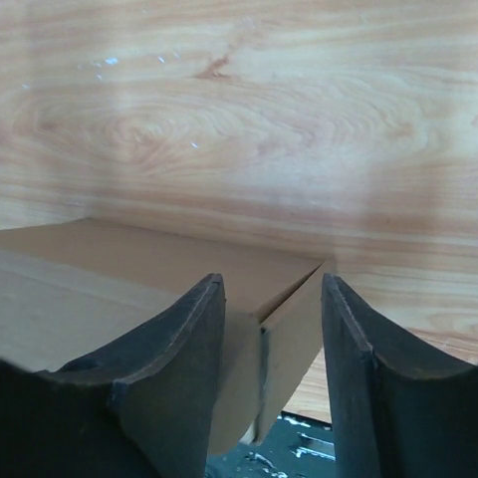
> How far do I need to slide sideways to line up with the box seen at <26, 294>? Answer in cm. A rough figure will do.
My estimate is 10 cm to the left.
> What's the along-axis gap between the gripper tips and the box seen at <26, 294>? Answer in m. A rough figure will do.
Around 0.01 m to go.
